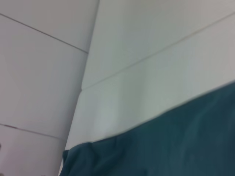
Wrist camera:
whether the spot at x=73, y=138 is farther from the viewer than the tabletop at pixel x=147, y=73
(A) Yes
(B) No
(A)

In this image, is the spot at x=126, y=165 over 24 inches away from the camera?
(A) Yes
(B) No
(B)

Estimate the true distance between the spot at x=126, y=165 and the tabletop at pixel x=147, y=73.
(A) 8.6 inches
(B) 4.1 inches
(A)

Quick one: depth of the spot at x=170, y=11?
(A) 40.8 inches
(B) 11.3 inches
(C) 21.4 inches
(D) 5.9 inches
(C)

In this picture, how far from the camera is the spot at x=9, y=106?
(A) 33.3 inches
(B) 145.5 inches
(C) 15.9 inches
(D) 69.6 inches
(A)

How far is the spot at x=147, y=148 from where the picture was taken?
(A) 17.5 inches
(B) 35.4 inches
(A)

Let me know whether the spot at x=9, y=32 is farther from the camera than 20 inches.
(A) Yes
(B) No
(A)

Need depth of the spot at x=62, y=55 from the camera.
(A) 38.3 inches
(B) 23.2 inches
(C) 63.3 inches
(A)

